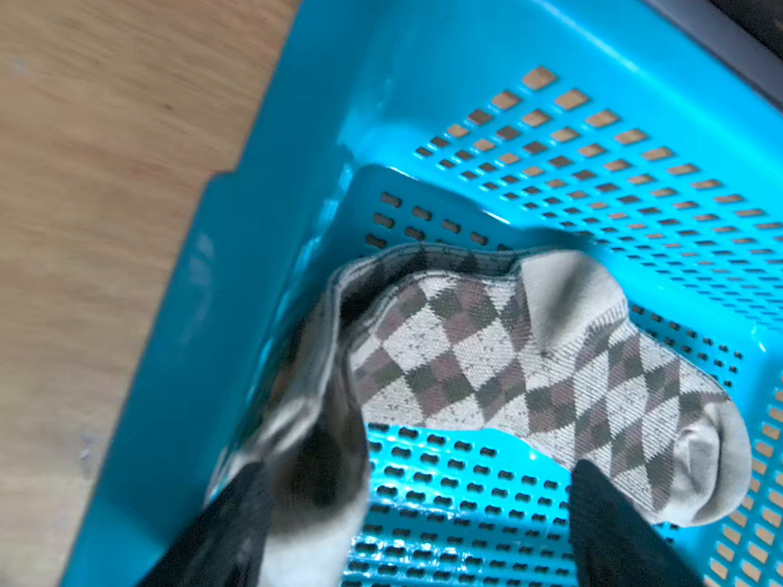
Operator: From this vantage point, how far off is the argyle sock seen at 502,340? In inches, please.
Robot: 7.5 inches from the camera.
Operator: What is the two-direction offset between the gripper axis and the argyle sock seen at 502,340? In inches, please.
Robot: You'd move 1.7 inches to the right and 1.5 inches down.
